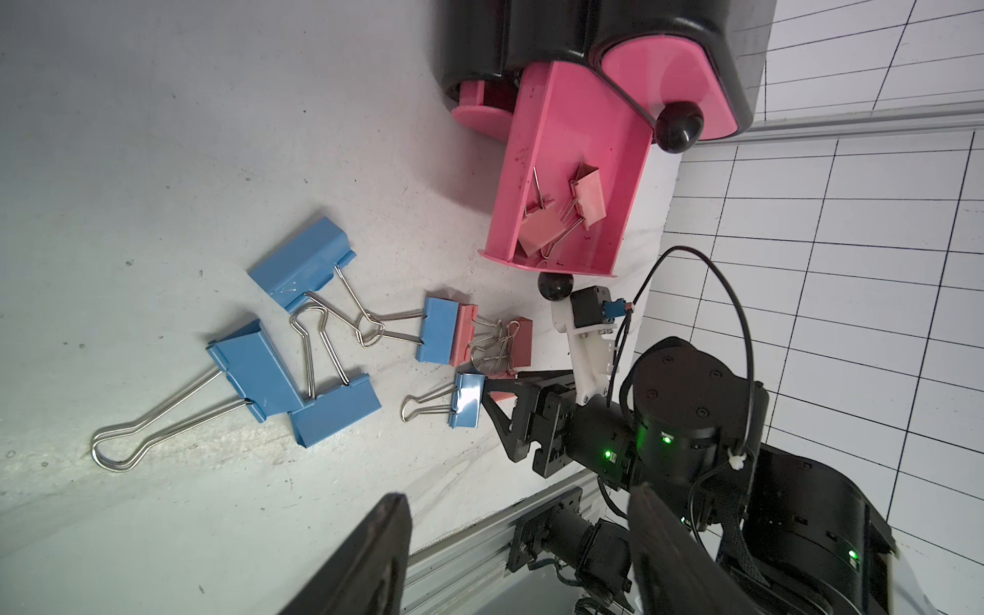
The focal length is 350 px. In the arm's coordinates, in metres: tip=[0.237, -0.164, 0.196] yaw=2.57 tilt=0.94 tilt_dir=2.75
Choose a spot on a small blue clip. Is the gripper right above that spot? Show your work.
Small blue clip: at (295, 270)
Where the gripper would land: (267, 348)
Offset right in the image ≈ 0.022 m
Offset up in the image ≈ 0.037 m
Image right, in the arm's axes = (cos(yaw), sin(yaw)) = (cos(2.57), sin(2.57)) = (-0.841, 0.541)
Image up, in the arm's axes = (-sin(yaw), cos(yaw)) = (-0.541, -0.841)
Move = offset right × image right + offset up × image up = 0.022 × (-0.841, 0.541) + 0.037 × (-0.541, -0.841) = (-0.039, -0.019) m
New position = tip + move = (0.237, -0.164) + (-0.039, -0.019) = (0.198, -0.183) m
Length of the move = √((-0.039)² + (-0.019)²) = 0.043 m
Lined up (within 0.02 m)? 0.043 ≥ 0.02, so no
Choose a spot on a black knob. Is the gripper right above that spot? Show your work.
Black knob: at (681, 118)
Where the gripper would land: (267, 348)
Offset right in the image ≈ 0.208 m
Offset up in the image ≈ 0.116 m
Image right, in the arm's axes = (cos(yaw), sin(yaw)) = (cos(2.57), sin(2.57)) = (-0.841, 0.541)
Image up, in the arm's axes = (-sin(yaw), cos(yaw)) = (-0.541, -0.841)
Move = offset right × image right + offset up × image up = 0.208 × (-0.841, 0.541) + 0.116 × (-0.541, -0.841) = (-0.238, 0.015) m
New position = tip + move = (0.237, -0.164) + (-0.238, 0.015) = (-0.001, -0.149) m
Length of the move = √((-0.238)² + 0.015²) = 0.238 m
Lined up (within 0.02 m)? 0.238 ≥ 0.02, so no
